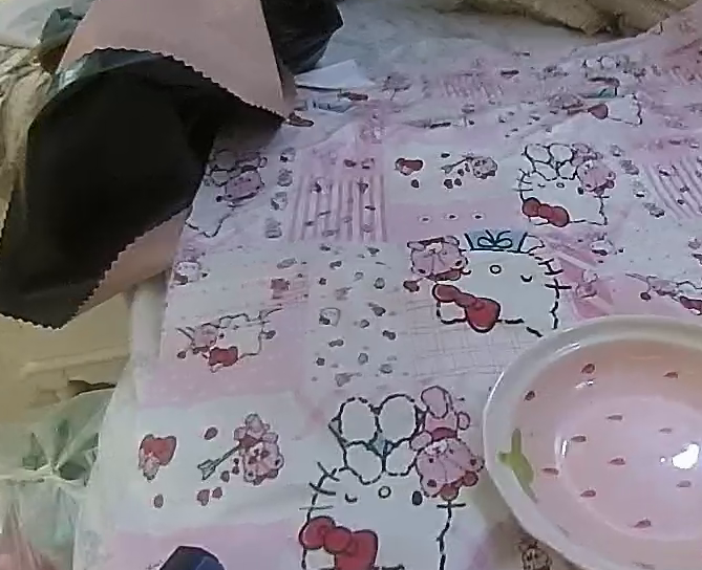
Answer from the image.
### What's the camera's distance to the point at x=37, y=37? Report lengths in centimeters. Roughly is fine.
77 centimeters.

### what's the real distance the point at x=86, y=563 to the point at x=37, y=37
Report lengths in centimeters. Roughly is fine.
72 centimeters.

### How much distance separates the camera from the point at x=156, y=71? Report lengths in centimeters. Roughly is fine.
48 centimeters.

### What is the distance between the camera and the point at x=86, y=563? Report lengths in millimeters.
328 millimeters.

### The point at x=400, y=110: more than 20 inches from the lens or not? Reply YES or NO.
YES.

